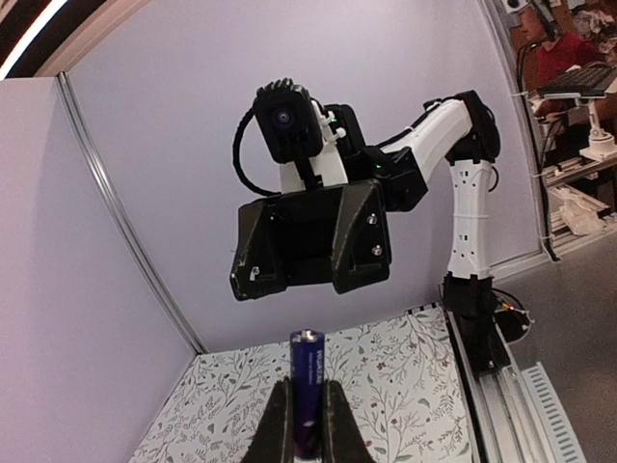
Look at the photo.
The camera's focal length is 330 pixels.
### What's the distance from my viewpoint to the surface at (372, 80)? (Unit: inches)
Approx. 24.3 inches

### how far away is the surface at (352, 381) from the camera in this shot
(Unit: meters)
Approx. 0.593 meters

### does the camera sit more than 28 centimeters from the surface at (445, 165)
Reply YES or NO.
YES

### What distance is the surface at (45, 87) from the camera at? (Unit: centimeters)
Approx. 65.6 centimeters

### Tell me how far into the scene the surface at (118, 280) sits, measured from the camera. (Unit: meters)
Approx. 0.772 meters

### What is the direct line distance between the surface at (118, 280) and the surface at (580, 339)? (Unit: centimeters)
Approx. 104.0 centimeters

